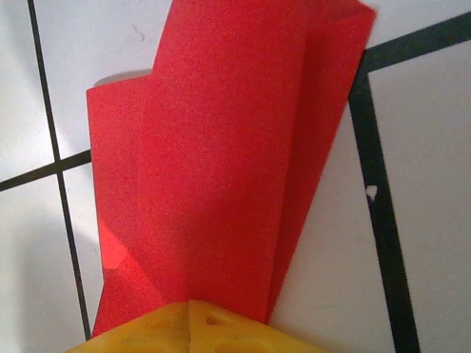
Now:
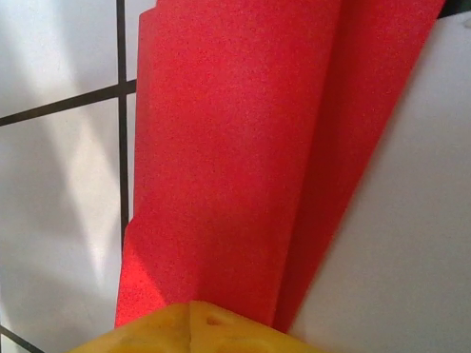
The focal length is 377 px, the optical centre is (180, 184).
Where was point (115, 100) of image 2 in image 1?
[54, 176]
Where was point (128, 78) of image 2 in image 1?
[62, 157]
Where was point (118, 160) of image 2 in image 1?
[65, 227]
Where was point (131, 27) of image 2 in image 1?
[57, 114]
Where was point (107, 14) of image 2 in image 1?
[37, 103]
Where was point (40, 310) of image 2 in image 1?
out of view
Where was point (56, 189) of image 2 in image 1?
[22, 256]
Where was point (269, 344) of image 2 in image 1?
on the gripper
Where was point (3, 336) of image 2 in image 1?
out of view
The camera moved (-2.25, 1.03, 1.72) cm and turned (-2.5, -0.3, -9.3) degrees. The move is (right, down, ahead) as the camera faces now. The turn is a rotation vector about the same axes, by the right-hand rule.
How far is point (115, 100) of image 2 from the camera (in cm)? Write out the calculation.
In image 1: (54, 176)
Lens distortion: small
Without the rotation = (54, 176) rotated by (2.5, 0.3, 9.3) degrees = (60, 139)
Shift in x = 60 − 115 = -55 px
Pixels from centre = 60 − 180 = -120 px
Depth = (focal length × move right − pixels from centre × move ahead) / shift = (377 × (-2.25) − (-120) × 1.72) / (-55) = (-848.25 − (-206.4)) / (-55) = -641.85 / (-55) = 11.7 cm
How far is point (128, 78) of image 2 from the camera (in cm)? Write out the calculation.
In image 1: (62, 157)
Lens distortion: small
Without the rotation = (62, 157) rotated by (2.5, 0.3, 9.3) degrees = (71, 122)
Shift in x = 71 − 128 = -57 px
Pixels from centre = 71 − 180 = -109 px
Depth = (focal length × move right − pixels from centre × move ahead) / shift = (377 × (-2.25) − (-109) × 1.72) / (-57) = (-848.25 − (-187.48)) / (-57) = -660.77 / (-57) = 11.6 cm
